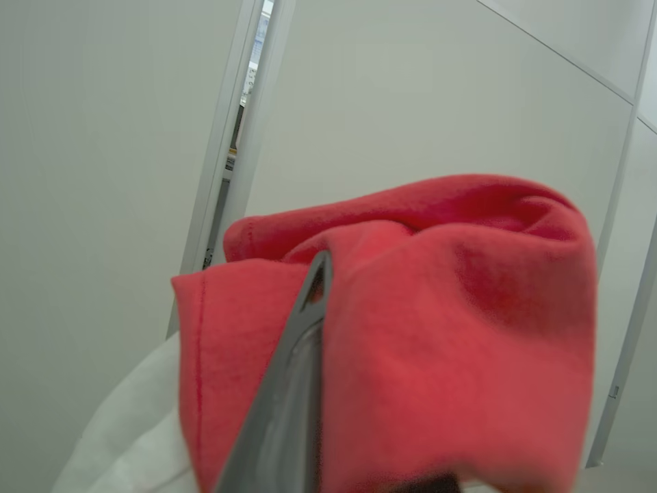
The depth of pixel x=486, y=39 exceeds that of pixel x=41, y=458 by 7.5 inches.
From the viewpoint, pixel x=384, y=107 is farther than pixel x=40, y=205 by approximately 6.8 inches.
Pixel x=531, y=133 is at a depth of 31.6 inches.
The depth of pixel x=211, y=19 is 20.0 inches.
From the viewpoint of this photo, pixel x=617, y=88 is 35.1 inches away.
